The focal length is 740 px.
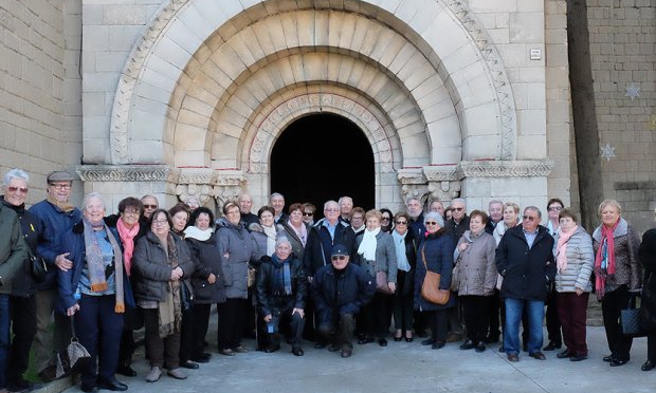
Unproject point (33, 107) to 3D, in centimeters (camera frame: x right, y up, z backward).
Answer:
(-411, 124, -1059)

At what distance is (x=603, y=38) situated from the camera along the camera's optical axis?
17.0 meters

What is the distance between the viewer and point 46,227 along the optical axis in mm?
6607

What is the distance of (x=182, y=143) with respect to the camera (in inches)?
466

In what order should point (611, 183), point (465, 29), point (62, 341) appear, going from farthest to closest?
1. point (611, 183)
2. point (465, 29)
3. point (62, 341)

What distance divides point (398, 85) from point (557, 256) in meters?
4.88

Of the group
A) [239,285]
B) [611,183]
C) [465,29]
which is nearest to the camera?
[239,285]

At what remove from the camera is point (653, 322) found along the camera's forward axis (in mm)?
7233

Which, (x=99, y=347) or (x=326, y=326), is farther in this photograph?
(x=326, y=326)

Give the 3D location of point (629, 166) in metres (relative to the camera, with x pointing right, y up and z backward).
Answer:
(6.99, 0.70, -16.93)

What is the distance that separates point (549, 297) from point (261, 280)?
3432 millimetres

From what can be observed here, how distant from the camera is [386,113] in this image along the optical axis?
12221mm

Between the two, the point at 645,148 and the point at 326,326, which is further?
the point at 645,148

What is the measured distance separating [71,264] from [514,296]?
4.61 metres

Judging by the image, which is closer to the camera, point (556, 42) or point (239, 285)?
point (239, 285)

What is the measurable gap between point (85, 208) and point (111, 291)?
2.57ft

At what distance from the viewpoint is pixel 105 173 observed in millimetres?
11100

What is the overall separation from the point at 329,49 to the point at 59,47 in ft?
13.5

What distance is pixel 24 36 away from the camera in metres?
10.4

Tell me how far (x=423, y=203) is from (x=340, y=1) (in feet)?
11.2

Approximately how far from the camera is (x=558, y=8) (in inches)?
455

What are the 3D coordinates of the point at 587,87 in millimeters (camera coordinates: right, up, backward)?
(4867, 2053, -13746)

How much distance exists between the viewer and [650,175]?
55.5 ft
